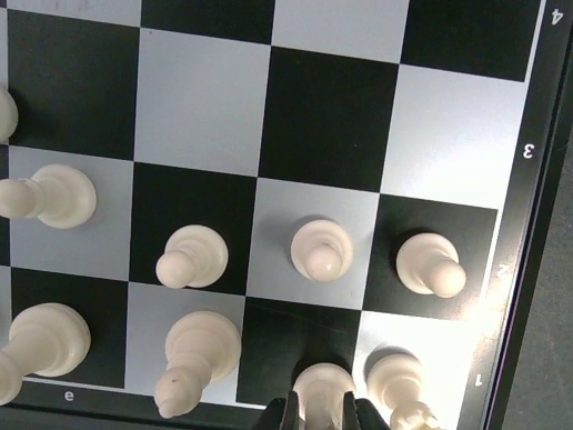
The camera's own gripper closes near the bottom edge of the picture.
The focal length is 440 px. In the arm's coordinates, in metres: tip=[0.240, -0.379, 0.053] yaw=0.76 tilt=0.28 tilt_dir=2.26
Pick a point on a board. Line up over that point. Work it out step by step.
Board: at (398, 119)
Where the gripper would land: (322, 410)
Error right in the picture ≈ 0.020 m
Error up in the picture ≈ 0.067 m
Picture right, in the arm's axes = (cos(yaw), sin(yaw)) = (cos(0.76), sin(0.76)) = (0.725, 0.689)
Picture up, in the arm's axes = (-sin(yaw), cos(yaw)) = (-0.689, 0.725)
Move = error right * picture right + error up * picture up = 0.020 * (0.725, 0.689) + 0.067 * (-0.689, 0.725) = (-0.032, 0.062) m
Target = tip + move = (0.240, -0.379) + (-0.032, 0.062) = (0.208, -0.317) m
Distance to move = sqrt((-0.032)^2 + 0.062^2) = 0.070 m
Lined up before moving (within 0.02 m)? 0.070 >= 0.02, so no
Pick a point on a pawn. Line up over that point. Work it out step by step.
Pawn: at (57, 195)
Where the gripper would land: (322, 410)
Error right in the picture ≈ -0.061 m
Error up in the picture ≈ 0.049 m
Picture right, in the arm's axes = (cos(yaw), sin(yaw)) = (cos(0.76), sin(0.76)) = (0.725, 0.689)
Picture up, in the arm's axes = (-sin(yaw), cos(yaw)) = (-0.689, 0.725)
Move = error right * picture right + error up * picture up = -0.061 * (0.725, 0.689) + 0.049 * (-0.689, 0.725) = (-0.078, -0.007) m
Target = tip + move = (0.240, -0.379) + (-0.078, -0.007) = (0.162, -0.386) m
Distance to move = sqrt((-0.078)^2 + (-0.007)^2) = 0.078 m
Lined up before moving (within 0.02 m)? 0.078 >= 0.02, so no
